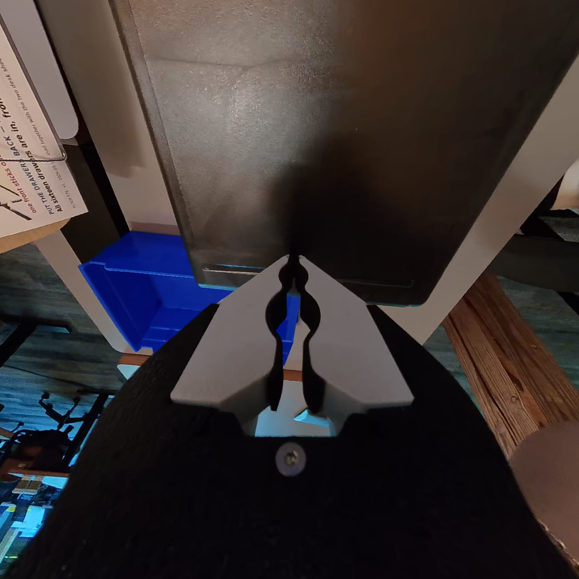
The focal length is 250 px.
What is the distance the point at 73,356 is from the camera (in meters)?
2.29

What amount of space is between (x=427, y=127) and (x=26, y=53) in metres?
0.40

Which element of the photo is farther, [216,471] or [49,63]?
[49,63]

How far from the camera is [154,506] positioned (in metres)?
0.04

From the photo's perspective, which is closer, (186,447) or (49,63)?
(186,447)

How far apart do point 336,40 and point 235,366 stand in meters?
0.11

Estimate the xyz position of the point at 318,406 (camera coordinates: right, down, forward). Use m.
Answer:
(0.009, 0.035, 0.077)

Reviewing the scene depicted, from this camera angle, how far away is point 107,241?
42.6cm

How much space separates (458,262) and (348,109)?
39.9 centimetres

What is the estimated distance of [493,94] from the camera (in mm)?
91

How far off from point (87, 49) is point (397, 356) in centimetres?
39.4

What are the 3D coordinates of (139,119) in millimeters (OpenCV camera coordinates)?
(-175, -199, 295)

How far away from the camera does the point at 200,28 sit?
0.09 m

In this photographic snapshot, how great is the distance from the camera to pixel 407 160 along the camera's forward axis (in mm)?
110

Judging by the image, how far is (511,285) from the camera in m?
1.36

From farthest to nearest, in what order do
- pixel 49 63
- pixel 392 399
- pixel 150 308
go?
pixel 150 308
pixel 49 63
pixel 392 399

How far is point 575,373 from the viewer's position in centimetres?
194.6

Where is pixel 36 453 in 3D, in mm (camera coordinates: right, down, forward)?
(-2576, 1671, 2672)

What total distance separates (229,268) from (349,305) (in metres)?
0.09

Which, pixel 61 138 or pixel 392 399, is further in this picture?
pixel 61 138

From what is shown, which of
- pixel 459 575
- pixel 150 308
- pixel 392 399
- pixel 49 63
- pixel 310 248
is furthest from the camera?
pixel 150 308

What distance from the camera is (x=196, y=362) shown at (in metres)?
0.07

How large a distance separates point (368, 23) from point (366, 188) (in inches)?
2.20
